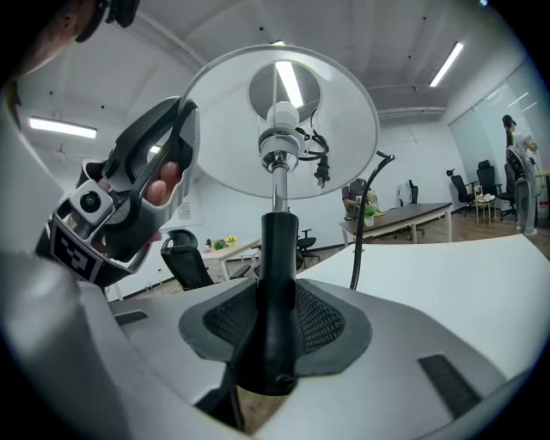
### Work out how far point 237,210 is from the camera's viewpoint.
Point 237,210 is at a depth of 383.9 cm.

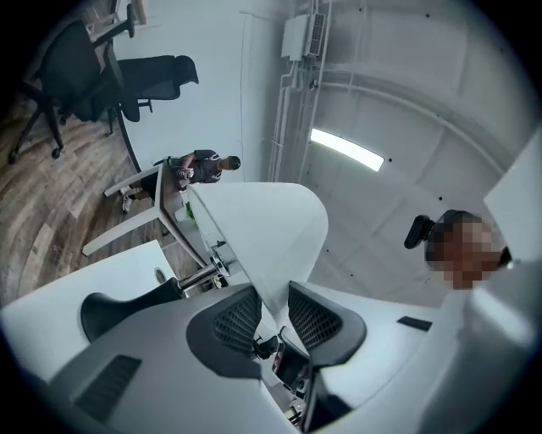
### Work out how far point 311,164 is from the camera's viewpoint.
Point 311,164 is at a depth of 321.0 cm.

